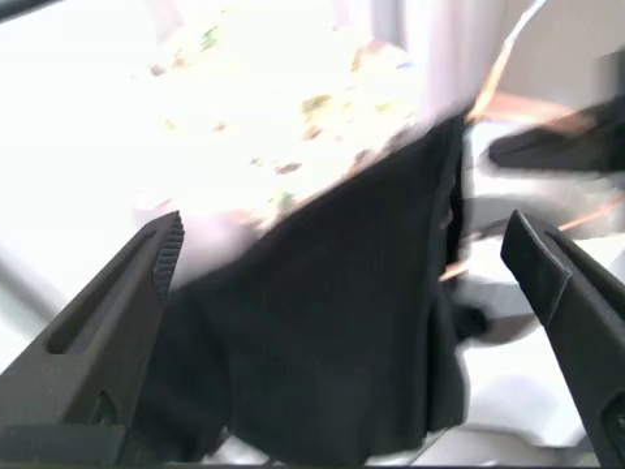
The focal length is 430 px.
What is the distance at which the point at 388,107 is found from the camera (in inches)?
24.38

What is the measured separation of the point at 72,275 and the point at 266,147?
548 mm

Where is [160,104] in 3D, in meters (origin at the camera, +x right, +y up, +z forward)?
(-0.236, 0.201, 0.659)

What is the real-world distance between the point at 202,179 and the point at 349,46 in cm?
35.7

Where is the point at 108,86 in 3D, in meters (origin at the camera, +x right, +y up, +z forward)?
(-0.374, 0.271, 0.774)

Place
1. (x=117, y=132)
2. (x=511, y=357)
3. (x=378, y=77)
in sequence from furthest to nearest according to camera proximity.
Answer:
(x=511, y=357), (x=117, y=132), (x=378, y=77)

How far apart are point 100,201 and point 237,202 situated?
30.0cm

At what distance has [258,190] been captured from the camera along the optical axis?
76.0 centimetres

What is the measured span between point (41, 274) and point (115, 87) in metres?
0.413

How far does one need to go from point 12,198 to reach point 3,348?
0.354 m

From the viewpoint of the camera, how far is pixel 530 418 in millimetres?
1107

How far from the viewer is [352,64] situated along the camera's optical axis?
0.580 meters

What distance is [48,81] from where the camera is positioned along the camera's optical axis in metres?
0.712

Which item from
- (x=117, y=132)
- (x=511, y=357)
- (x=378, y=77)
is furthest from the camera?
(x=511, y=357)

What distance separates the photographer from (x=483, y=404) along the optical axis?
1138mm

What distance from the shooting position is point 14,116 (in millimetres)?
707

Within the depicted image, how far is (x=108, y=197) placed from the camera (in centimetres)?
87.4

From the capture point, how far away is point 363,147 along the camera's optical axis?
0.685 metres

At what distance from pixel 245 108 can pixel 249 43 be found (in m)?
0.091

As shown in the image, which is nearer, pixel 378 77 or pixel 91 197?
pixel 378 77

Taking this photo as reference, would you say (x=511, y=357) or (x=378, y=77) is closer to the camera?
(x=378, y=77)

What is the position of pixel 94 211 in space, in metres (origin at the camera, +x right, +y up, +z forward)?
(-0.449, 0.046, 0.868)
